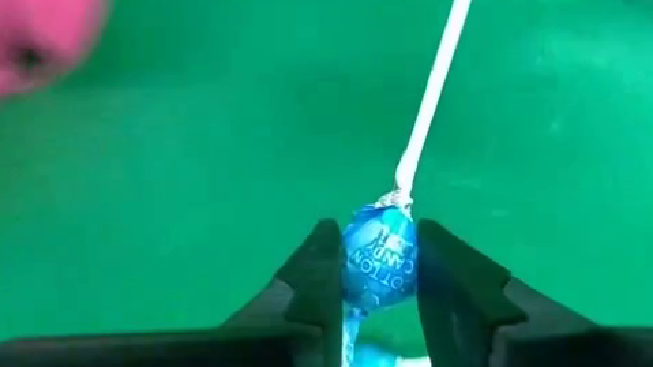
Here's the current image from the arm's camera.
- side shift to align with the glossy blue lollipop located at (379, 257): left: 0.004 m
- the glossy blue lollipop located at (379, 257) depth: 0.090 m
